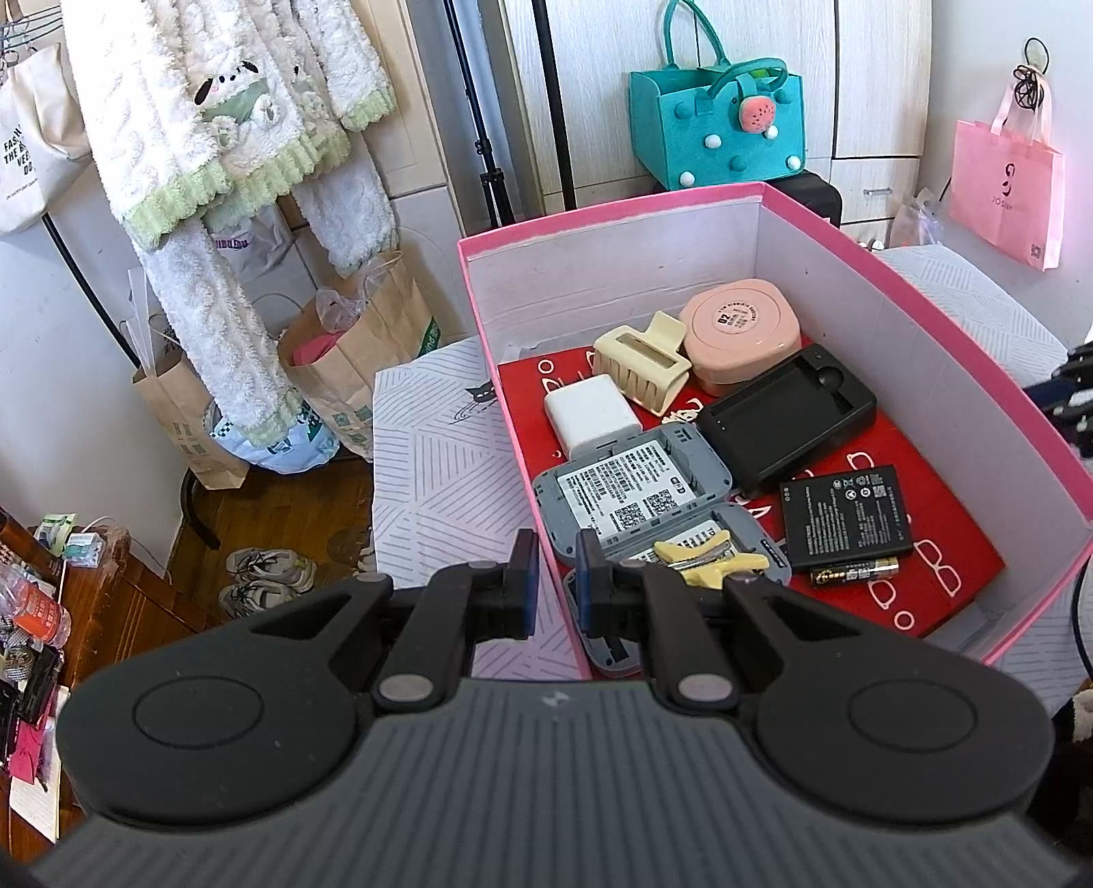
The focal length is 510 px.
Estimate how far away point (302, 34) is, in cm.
56.2
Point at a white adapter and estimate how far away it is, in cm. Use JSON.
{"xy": [591, 414], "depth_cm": 27.9}
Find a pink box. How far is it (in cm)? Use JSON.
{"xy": [957, 356], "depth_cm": 17.9}
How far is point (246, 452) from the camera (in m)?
0.880
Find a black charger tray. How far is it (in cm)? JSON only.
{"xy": [793, 414], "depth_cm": 25.1}
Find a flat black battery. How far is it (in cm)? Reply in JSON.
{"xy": [848, 516], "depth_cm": 21.1}
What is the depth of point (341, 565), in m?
0.997
